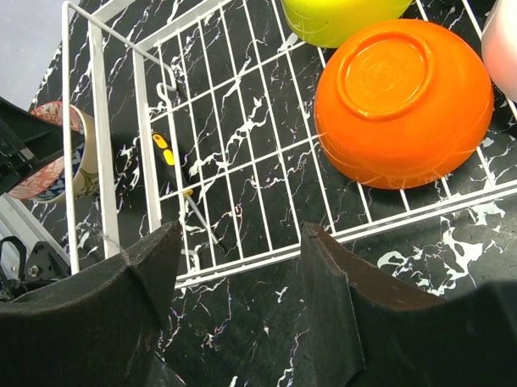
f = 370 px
Prompt: How wide should I open the fingers to get around the orange bowl located at (405,101) (centimeters)?
Response: Around 10.8 cm across.

Prompt: distance camera the orange bowl located at (405,101)
Report lengths in centimeters.
Response: Close to 20.5 cm.

Prompt: How far is the orange bowl located at (405,101) away from the rack located at (500,188) (centimeters)?
Response: approx 11.0 cm

